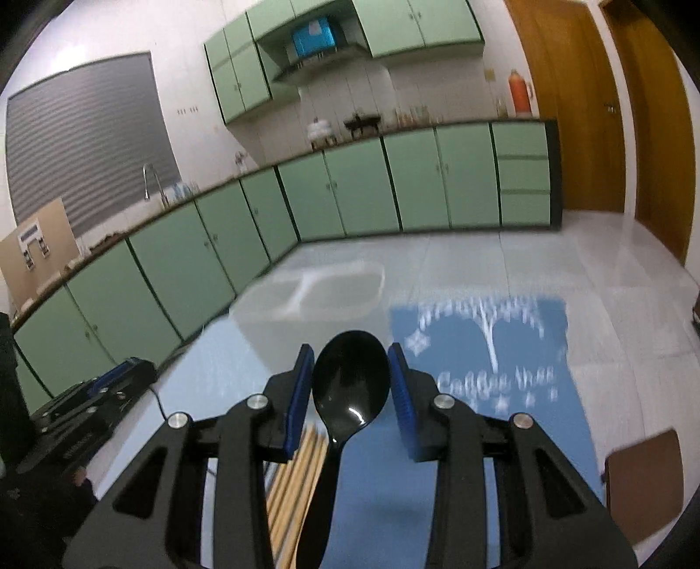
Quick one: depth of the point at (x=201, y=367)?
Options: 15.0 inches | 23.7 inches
15.0 inches
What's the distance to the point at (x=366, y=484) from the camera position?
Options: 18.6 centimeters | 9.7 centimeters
18.6 centimeters
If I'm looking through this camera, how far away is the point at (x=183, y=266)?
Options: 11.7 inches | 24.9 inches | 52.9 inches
52.9 inches
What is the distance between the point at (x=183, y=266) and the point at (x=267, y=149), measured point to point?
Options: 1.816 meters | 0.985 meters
1.816 meters
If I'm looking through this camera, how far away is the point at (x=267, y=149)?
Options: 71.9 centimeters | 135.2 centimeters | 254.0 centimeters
254.0 centimeters
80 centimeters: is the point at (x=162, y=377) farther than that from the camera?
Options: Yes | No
Yes
